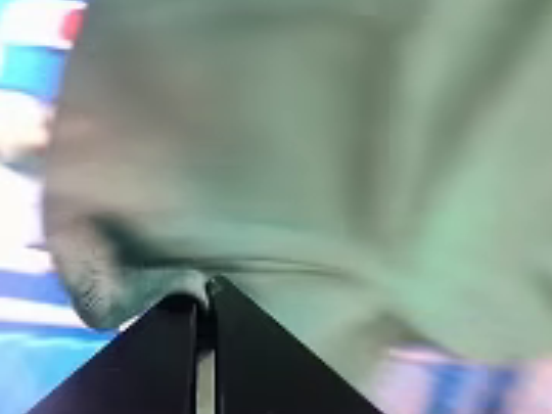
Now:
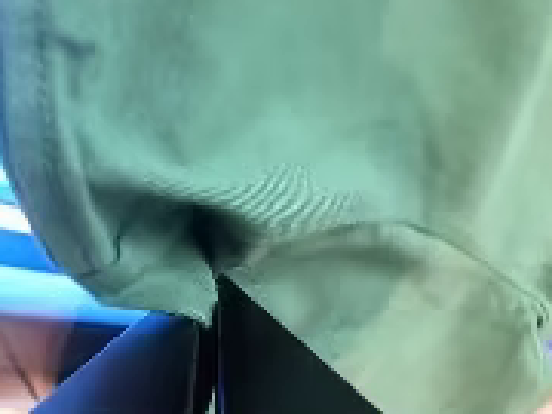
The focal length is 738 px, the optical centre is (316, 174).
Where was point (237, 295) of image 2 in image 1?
on the gripper
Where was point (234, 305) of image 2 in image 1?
on the gripper
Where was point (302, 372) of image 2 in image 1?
on the gripper
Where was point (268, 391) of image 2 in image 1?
on the gripper
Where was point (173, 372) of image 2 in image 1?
on the gripper
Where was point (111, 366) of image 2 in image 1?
on the gripper
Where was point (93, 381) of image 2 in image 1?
on the gripper
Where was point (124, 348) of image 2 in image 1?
on the gripper
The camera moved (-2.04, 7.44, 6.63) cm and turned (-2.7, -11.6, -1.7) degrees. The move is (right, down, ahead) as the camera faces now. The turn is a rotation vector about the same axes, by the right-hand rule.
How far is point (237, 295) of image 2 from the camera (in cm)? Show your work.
In image 1: it moves with the camera, so can't triangulate
Depth by eye ~ 14.1 cm
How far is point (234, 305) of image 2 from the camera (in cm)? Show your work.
In image 1: it moves with the camera, so can't triangulate
Depth by eye ~ 13.9 cm
